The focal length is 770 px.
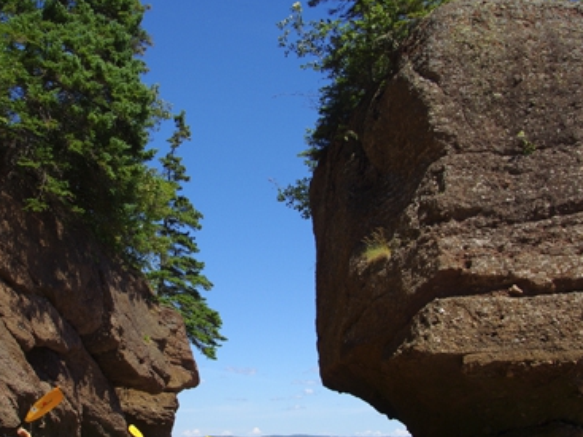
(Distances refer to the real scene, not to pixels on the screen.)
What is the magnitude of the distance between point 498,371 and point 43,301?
12.4 m

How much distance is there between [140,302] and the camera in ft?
91.8

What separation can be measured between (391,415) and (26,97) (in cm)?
1359

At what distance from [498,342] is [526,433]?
2.54 m

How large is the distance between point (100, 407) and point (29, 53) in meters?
11.1

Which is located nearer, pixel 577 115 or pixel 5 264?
pixel 577 115

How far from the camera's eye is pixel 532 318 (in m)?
14.1

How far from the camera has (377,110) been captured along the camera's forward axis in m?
17.9

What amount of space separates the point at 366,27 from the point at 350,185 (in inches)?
159

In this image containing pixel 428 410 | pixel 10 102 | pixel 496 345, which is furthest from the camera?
pixel 10 102

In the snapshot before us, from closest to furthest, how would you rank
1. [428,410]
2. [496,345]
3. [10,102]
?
[496,345] < [428,410] < [10,102]

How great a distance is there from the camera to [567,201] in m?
14.8

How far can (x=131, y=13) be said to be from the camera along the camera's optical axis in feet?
88.3

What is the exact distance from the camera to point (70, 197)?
22.6 meters

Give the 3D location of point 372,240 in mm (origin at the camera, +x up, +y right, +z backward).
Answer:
(-476, 1712, -16739)

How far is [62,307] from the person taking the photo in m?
21.7

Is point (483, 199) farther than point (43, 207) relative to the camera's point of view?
No

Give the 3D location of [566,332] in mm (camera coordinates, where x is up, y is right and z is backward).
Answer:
(-1980, 4723, -13874)

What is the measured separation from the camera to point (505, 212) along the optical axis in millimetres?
15042

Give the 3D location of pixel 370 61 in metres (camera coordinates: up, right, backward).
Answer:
(3.94, 1.96, -19.60)

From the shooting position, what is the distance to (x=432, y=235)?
594 inches

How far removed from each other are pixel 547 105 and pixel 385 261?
4376mm

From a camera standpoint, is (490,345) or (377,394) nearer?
(490,345)
